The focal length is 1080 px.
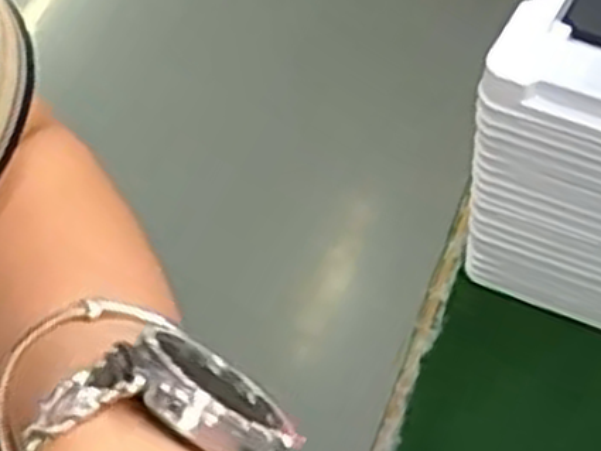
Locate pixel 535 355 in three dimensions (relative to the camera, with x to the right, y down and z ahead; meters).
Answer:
(0.095, 0.053, 0.429)

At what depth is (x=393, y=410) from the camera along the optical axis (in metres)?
0.403

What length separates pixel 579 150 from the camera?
1.190ft

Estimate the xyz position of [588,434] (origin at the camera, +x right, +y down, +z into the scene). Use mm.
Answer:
(117, 85, 426)

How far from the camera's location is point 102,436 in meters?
0.246

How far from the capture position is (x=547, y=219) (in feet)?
1.290

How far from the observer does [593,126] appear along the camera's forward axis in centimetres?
35.5

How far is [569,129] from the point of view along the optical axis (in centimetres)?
35.9

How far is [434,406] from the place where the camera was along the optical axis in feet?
1.458

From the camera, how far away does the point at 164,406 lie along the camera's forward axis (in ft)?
0.816

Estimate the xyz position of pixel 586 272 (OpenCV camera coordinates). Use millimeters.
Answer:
(109, 18, 403)

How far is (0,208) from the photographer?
0.350 meters

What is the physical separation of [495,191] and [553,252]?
0.109 ft
